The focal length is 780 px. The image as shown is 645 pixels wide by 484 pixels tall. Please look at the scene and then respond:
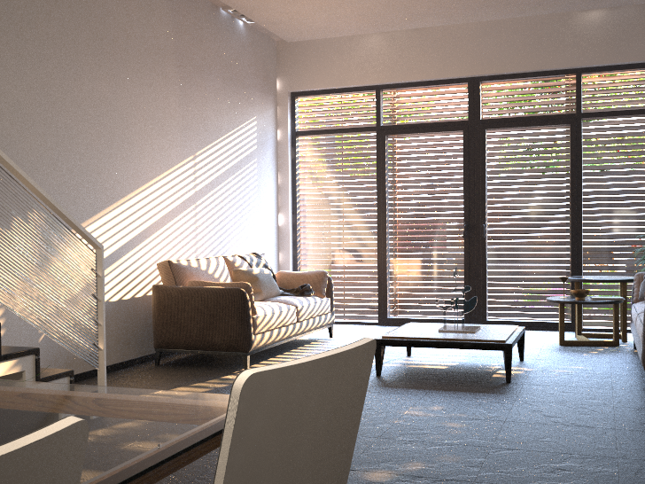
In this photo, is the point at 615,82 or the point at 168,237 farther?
the point at 615,82

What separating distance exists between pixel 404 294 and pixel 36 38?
5.40 meters

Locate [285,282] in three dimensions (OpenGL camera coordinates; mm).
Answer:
(-394, -431, -8371)

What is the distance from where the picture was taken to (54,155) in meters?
5.77

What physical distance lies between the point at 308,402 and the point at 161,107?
6369 millimetres

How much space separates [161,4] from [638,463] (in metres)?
5.61

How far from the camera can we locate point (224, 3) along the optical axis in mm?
7802

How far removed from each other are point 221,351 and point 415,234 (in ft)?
12.2

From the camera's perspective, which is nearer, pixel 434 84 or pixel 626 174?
pixel 626 174

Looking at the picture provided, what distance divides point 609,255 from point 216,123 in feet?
14.9

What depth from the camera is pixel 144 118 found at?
22.8 feet

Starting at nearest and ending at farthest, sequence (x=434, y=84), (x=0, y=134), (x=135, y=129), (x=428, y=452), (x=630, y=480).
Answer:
(x=630, y=480) < (x=428, y=452) < (x=0, y=134) < (x=135, y=129) < (x=434, y=84)

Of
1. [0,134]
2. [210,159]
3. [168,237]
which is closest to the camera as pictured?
[0,134]

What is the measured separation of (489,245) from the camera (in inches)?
362

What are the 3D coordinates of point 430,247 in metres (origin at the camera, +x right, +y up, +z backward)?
(1.28, -0.07, -9.42)

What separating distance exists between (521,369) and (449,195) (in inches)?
132

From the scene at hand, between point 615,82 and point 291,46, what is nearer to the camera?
point 615,82

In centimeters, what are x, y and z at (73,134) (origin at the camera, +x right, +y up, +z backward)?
(-191, 83, -599)

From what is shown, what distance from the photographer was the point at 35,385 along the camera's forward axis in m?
2.05

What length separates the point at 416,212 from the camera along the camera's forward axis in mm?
9473

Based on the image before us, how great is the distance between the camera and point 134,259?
6757mm

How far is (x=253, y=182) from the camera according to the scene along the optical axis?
916 centimetres

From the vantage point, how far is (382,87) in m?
9.52
